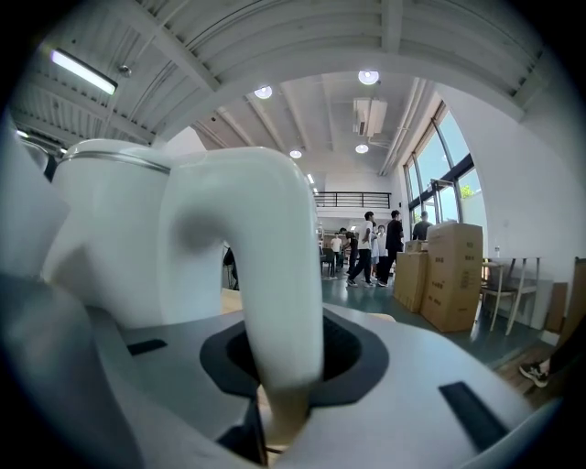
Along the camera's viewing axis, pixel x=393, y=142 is 3.63 meters out.
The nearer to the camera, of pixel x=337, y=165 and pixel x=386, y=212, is pixel x=386, y=212.
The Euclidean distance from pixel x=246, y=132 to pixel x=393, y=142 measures 6.06 meters.
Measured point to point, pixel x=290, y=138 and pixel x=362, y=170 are 3.65 meters apart.
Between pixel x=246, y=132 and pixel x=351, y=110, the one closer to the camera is pixel x=351, y=110.
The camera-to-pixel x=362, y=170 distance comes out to 5.54 meters.
